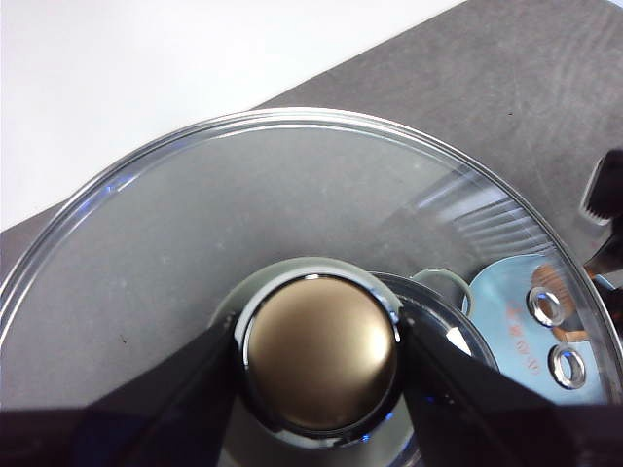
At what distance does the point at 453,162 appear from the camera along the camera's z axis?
20.9 centimetres

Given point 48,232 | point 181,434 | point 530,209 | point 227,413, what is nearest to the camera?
point 181,434

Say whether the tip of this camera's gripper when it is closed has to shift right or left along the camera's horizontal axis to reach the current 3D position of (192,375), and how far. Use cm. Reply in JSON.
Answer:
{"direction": "left", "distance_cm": 2.6}

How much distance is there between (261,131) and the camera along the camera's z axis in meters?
0.201

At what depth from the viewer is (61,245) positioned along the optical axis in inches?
6.41

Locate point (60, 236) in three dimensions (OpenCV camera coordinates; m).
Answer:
(-0.094, 0.001, 0.161)

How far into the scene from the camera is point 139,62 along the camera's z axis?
2.057 feet

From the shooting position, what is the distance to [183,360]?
0.097 metres

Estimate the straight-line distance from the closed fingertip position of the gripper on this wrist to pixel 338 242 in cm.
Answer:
47.9

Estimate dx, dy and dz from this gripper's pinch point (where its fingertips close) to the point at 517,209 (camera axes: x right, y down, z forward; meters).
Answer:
(0.092, -0.038, 0.072)

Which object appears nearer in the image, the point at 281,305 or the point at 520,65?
the point at 281,305

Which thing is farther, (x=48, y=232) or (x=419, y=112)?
(x=419, y=112)

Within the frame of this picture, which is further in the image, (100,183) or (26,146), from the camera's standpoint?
(26,146)

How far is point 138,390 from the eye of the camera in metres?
0.085

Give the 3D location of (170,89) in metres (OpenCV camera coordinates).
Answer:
(-0.228, -0.222, 0.684)

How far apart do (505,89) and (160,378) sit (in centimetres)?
81.7

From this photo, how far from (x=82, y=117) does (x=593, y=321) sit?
67.6 centimetres

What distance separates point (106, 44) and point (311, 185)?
12.95 inches

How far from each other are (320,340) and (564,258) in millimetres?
139

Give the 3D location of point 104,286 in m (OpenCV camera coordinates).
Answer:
(-0.253, 0.062, 0.525)

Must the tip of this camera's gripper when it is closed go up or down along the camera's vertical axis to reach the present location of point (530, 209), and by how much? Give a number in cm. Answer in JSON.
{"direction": "up", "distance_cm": 3.8}

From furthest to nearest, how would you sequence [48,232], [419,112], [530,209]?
[419,112]
[530,209]
[48,232]

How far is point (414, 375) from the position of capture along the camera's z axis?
0.351ft

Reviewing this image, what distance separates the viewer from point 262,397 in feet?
0.344

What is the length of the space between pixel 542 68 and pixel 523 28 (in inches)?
4.68

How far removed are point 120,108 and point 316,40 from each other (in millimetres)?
346

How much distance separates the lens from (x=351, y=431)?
4.06 inches
